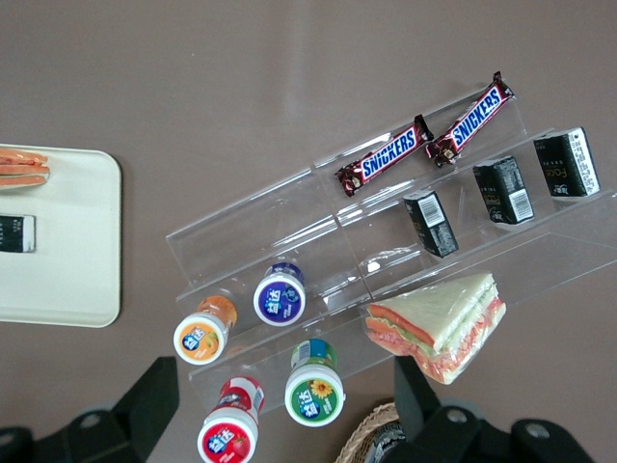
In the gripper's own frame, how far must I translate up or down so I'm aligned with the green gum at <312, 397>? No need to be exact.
Down: 12 centimeters
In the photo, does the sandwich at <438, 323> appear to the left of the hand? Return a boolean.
False
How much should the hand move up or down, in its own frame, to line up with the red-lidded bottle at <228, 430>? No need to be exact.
Down: 16 centimeters
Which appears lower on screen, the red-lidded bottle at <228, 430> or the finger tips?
The red-lidded bottle at <228, 430>
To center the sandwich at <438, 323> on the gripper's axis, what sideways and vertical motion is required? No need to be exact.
Right: 12 centimeters and down: 5 centimeters
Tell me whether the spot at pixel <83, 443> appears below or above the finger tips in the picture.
Below
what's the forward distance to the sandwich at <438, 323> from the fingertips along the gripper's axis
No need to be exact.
~17 centimeters
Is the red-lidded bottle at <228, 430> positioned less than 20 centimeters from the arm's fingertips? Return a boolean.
False
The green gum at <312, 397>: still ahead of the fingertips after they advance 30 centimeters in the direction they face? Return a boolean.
False
